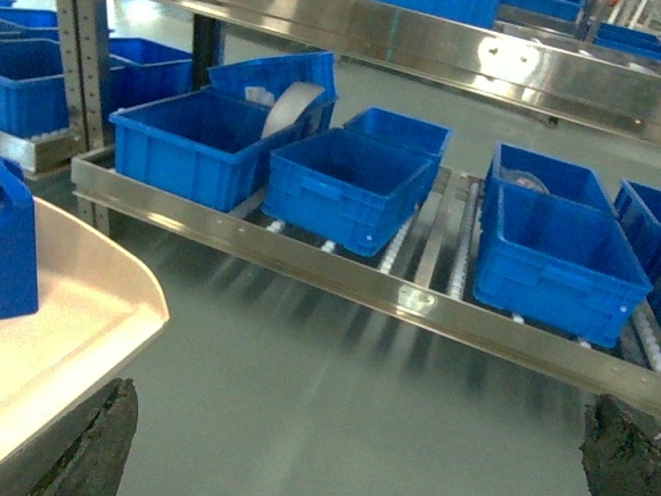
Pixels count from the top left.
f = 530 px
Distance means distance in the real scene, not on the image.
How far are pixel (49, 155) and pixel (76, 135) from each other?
9 centimeters

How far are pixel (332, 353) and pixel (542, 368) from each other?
57 centimeters

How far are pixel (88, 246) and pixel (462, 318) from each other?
100 centimeters

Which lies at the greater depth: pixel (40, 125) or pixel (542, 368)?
pixel (40, 125)

